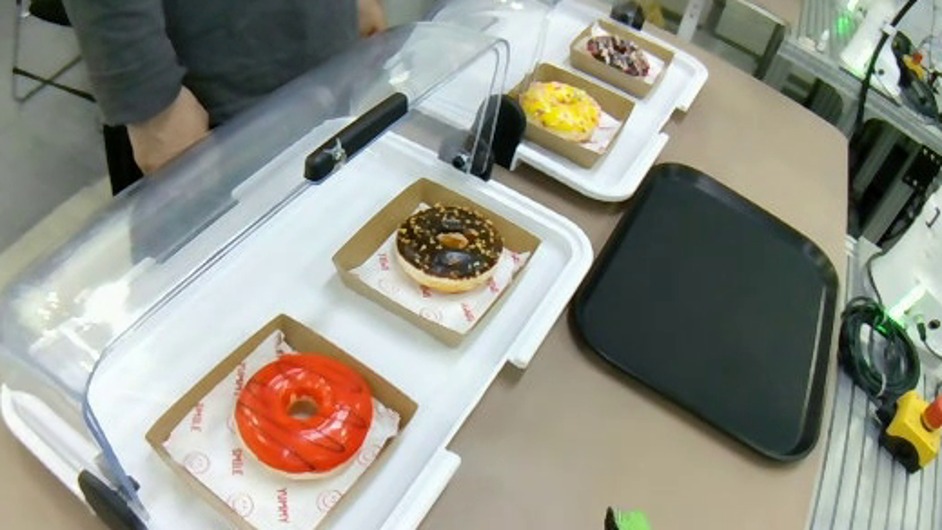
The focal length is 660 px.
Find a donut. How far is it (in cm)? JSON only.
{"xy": [305, 403], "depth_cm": 45.0}
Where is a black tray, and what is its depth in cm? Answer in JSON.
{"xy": [705, 298], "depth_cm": 60.7}
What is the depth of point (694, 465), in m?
0.49
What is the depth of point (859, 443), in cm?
68.7
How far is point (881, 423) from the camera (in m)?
0.70
